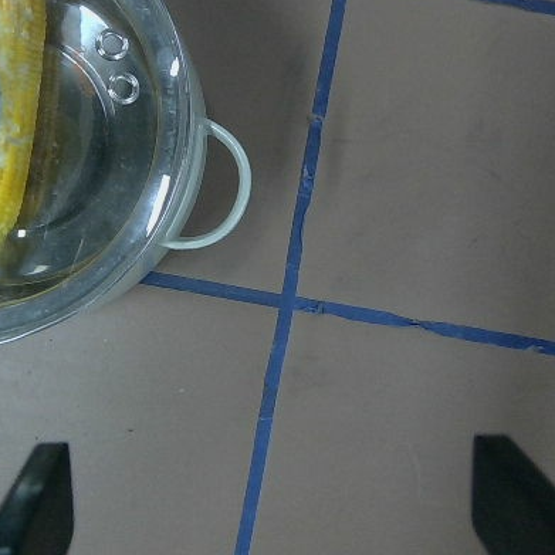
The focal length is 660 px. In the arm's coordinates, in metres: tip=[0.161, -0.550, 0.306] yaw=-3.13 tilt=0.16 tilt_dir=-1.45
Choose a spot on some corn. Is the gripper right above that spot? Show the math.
Corn: at (3, 2)
Spot straight below the gripper: (246, 324)
Gap right in the image ~ -0.138 m
Gap up in the image ~ 0.197 m
Image right, in the arm's axes = (cos(yaw), sin(yaw)) = (cos(-3.13), sin(-3.13)) = (-1.000, -0.012)
Image up, in the arm's axes = (-sin(yaw), cos(yaw)) = (0.012, -1.000)
Move = gap right * image right + gap up * image up = -0.138 * (-1.000, -0.012) + 0.197 * (0.012, -1.000) = (0.140, -0.195) m
Goal = tip + move = (0.161, -0.550) + (0.140, -0.195) = (0.301, -0.745) m
Distance to move = sqrt(0.140**2 + (-0.195)**2) = 0.240 m
Lined up (within 0.02 m)? 0.240 >= 0.02, so no
